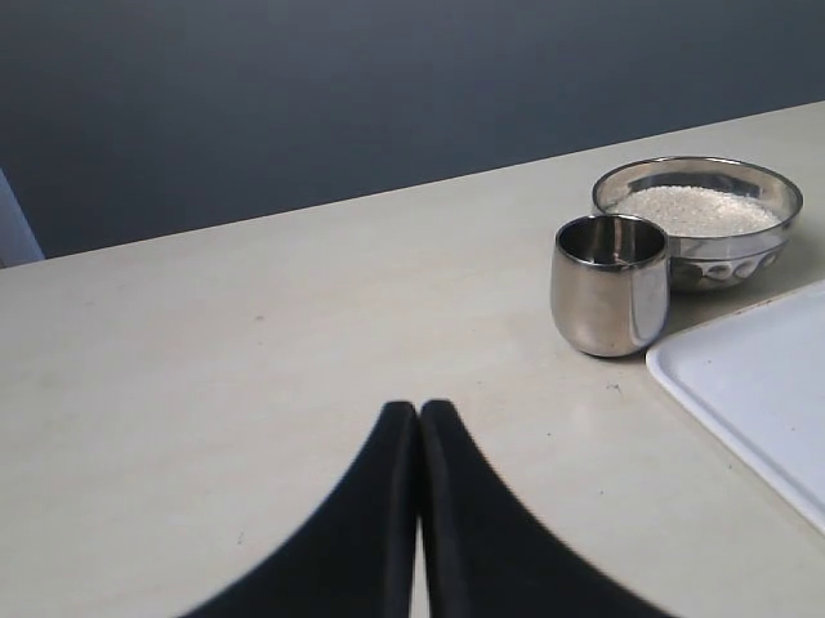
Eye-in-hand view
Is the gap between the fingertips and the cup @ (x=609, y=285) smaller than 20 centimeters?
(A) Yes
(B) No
B
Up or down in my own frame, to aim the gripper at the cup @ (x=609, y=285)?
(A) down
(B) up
A
